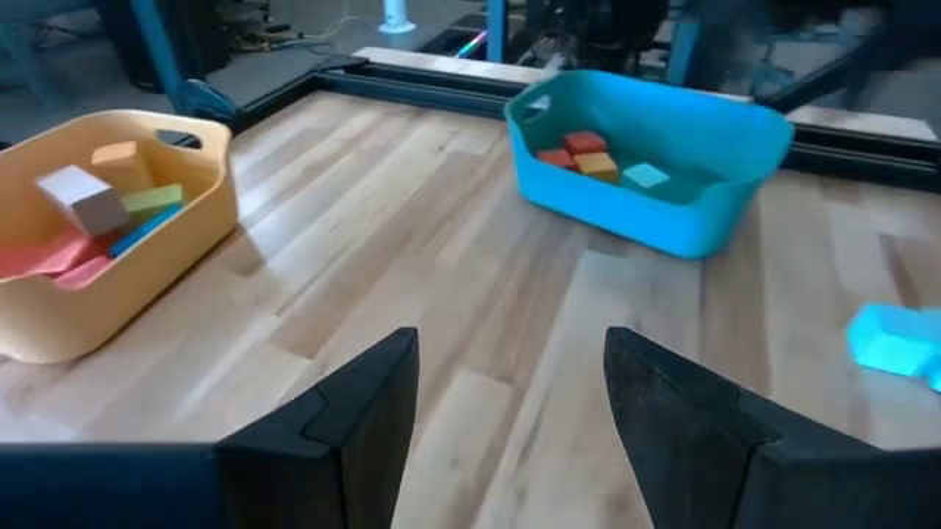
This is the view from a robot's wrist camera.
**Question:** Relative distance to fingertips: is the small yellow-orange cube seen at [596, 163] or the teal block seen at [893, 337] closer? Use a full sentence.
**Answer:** Between the teal block seen at [893, 337] and the small yellow-orange cube seen at [596, 163], the end-of-arm tool is nearest to the teal block.

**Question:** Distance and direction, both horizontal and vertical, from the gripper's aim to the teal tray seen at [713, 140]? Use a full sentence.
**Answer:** The lateral and vertical move bringing the gripper in line with the teal tray is 0.204 meters right and 0.019 meters up.

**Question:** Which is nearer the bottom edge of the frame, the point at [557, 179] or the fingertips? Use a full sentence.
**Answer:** The fingertips are nearer the bottom of the frame than the point at [557, 179].

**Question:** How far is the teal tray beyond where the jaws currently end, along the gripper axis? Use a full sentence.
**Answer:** Moving straight along its axis, the tool tip reaches the level of the teal tray after 0.342 meters.

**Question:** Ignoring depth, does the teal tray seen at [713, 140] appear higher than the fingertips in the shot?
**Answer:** Yes.

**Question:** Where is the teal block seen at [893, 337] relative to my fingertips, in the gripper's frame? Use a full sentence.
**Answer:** It's 0.234 meters right, 0.076 meters down and 0.149 meters forward in the gripper's frame.

